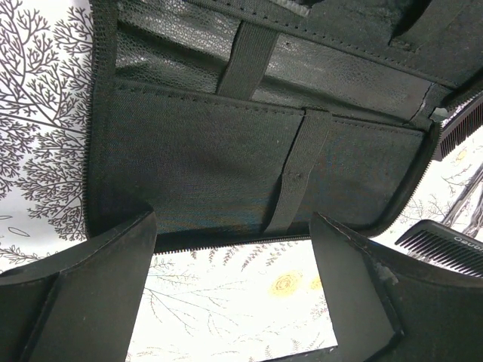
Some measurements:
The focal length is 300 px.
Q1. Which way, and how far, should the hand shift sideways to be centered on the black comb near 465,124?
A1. Maybe 18.2 cm right.

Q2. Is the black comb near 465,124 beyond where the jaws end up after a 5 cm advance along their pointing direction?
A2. yep

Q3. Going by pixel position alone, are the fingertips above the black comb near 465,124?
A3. Nope.

